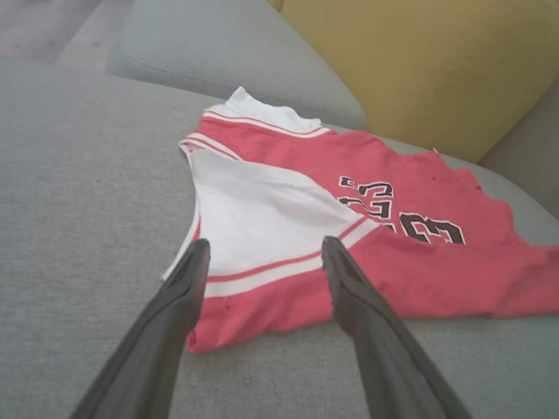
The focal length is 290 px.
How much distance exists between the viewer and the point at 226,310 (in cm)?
15.5

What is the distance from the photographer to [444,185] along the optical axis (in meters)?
0.387

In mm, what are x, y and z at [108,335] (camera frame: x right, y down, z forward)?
(-86, 64, 135)

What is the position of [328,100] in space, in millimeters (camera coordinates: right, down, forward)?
(106, -236, 631)

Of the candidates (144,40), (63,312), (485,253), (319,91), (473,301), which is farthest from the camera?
(319,91)

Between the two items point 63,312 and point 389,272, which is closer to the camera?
point 63,312

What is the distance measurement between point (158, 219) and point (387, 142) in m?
0.410

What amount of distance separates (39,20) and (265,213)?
168.4 centimetres

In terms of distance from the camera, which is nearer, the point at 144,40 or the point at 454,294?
the point at 454,294

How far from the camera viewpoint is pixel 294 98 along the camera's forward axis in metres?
0.583

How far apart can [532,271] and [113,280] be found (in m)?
0.386

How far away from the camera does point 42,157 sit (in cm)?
19.5

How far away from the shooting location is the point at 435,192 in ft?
1.197

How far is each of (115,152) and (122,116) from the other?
0.061 meters

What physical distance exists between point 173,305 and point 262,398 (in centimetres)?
10.5

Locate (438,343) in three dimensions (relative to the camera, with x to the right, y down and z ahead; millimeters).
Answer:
(118, 100, 211)

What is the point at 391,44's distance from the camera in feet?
2.318

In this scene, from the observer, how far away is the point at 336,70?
896 millimetres

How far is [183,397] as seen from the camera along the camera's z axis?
0.131 metres

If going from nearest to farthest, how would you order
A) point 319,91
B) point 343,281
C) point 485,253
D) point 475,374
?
1. point 343,281
2. point 475,374
3. point 485,253
4. point 319,91

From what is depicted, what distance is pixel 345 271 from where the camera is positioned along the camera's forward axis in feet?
0.286

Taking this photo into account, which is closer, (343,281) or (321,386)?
(343,281)

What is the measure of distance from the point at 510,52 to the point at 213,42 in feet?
1.885
